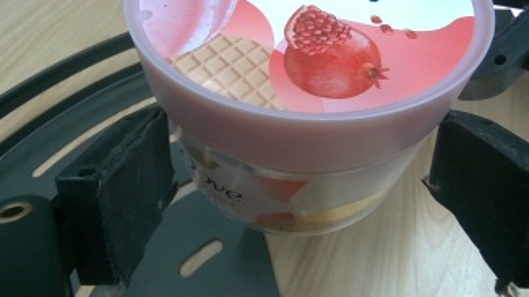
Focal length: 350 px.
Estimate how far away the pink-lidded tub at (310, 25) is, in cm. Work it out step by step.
Physical size: about 6.6 cm
Opposite edges: (148, 77), (468, 77)
Size in the image = 468 - 148 = 320 px
Depth = focal length * physical size / size in the image = 350 * 6.6 / 320 = 7.2 cm
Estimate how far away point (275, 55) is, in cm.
7.0
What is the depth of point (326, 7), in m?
0.078
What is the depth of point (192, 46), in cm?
7.2
